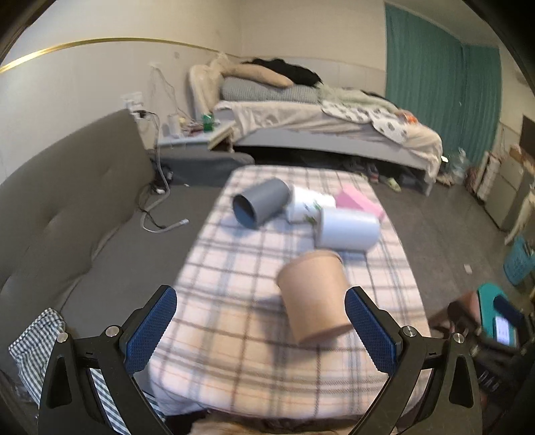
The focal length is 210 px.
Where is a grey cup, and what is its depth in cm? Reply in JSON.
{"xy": [257, 204], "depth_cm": 35.3}
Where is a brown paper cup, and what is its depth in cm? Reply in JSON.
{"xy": [313, 283], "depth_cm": 20.5}
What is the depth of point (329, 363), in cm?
19.8
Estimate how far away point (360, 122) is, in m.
1.237
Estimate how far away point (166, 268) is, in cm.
56.7
